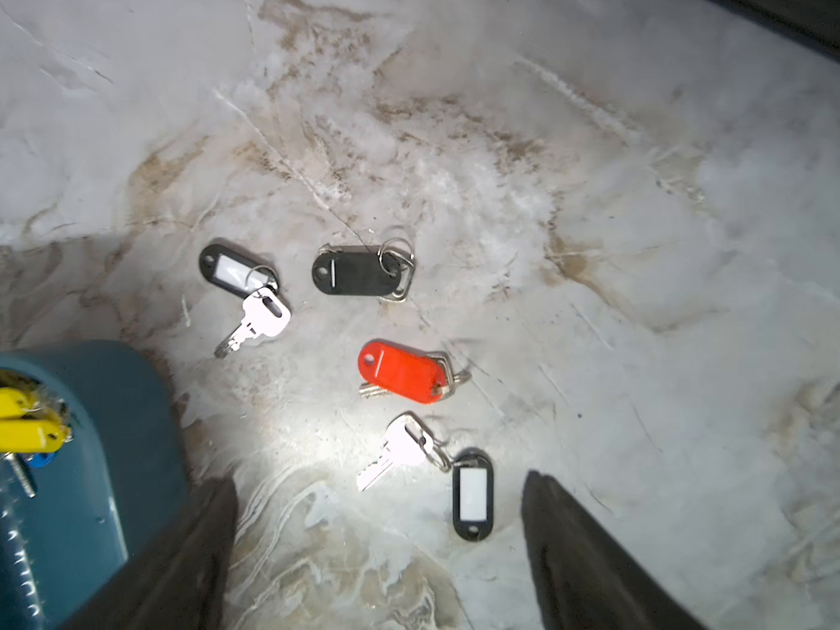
[INFO] end effector to the red-tagged key axial: 11.1 cm
[INFO] TCP lateral offset to the red-tagged key: Right 0.7 cm
